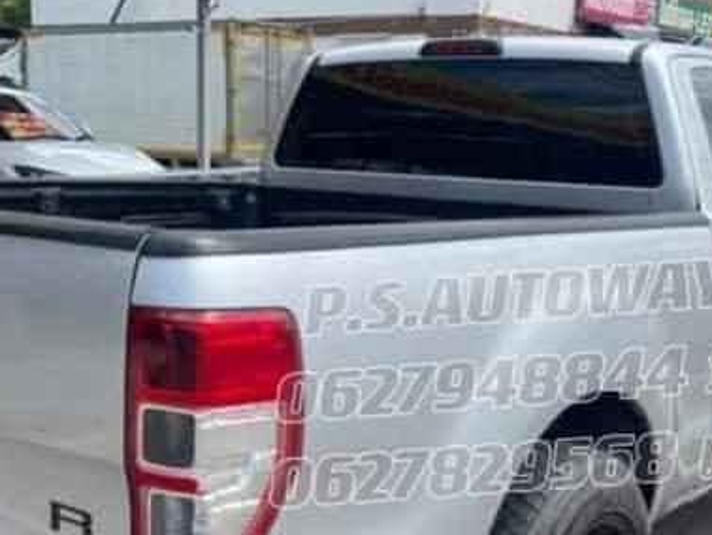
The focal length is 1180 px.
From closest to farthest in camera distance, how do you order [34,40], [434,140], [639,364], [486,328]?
[486,328]
[639,364]
[434,140]
[34,40]

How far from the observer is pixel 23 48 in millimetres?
21946

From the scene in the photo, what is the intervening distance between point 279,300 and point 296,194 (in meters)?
2.39

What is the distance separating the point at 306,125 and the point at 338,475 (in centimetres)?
244

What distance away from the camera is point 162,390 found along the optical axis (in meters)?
1.98

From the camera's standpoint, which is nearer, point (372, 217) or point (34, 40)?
point (372, 217)

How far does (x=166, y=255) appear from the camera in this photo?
2.01m

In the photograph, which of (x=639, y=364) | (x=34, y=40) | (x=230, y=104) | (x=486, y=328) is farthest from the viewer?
(x=34, y=40)

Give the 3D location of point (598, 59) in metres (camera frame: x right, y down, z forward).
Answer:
(0.76, -0.65, 3.79)

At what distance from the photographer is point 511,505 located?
2715 mm

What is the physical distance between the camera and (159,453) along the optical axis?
2.01 metres

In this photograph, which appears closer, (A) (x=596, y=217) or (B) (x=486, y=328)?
(B) (x=486, y=328)

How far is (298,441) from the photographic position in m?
2.13

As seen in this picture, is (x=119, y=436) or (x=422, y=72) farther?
(x=422, y=72)

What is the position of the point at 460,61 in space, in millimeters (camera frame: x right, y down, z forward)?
(354, -694, 4097)

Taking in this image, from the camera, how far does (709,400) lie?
3543 millimetres

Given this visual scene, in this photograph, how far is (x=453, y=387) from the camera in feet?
8.05

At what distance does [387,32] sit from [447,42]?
22.3m

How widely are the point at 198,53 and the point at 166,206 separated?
5.65 meters

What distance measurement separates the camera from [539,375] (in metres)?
2.66

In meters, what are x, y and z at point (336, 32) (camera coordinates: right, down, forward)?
(-0.44, -5.10, 26.47)

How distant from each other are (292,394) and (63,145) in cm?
996

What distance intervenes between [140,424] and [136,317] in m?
0.19
